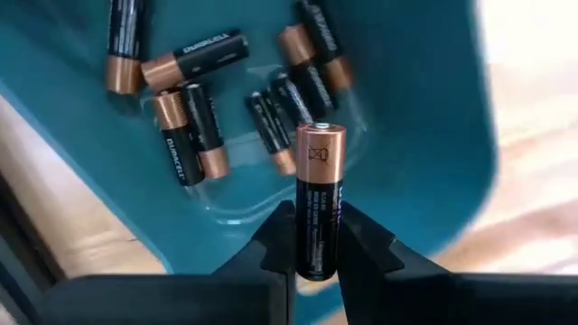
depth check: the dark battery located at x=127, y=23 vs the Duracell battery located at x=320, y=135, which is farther dark battery
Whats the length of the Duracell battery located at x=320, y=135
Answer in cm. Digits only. 4.7
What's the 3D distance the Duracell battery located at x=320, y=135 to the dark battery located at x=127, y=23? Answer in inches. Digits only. 4.2
